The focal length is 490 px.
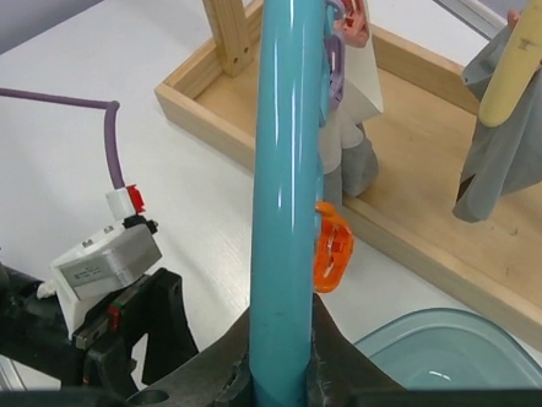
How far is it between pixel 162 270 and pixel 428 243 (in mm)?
255

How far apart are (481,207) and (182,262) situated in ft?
1.071

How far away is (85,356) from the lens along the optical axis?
0.294 metres

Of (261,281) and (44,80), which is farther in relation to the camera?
(44,80)

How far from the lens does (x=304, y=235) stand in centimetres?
9.3

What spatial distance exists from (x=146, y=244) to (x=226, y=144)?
0.290 m

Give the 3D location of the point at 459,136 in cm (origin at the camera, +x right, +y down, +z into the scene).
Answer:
(22.6, -8.0, 57.3)

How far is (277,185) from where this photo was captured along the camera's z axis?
3.62 inches

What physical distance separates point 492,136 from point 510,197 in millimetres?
260

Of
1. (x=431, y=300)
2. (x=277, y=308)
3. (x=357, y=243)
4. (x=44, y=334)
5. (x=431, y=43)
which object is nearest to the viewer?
(x=277, y=308)

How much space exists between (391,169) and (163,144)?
0.282 m

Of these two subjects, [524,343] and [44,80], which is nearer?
[524,343]

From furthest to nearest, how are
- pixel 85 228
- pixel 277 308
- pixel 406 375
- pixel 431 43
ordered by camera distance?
1. pixel 431 43
2. pixel 85 228
3. pixel 406 375
4. pixel 277 308

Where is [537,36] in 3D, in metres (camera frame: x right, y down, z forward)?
(0.124, -0.078, 0.222)

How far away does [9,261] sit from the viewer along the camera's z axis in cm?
56.1

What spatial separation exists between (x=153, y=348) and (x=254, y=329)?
297 millimetres

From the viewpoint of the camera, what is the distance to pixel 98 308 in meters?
0.312

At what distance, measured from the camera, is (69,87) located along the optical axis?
68.6cm

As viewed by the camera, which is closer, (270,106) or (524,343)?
(270,106)

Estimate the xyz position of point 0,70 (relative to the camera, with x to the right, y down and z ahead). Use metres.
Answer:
(-0.378, -0.185, 0.718)

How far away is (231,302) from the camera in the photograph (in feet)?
1.662

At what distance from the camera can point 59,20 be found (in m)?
0.776

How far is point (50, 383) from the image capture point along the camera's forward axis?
0.485 metres
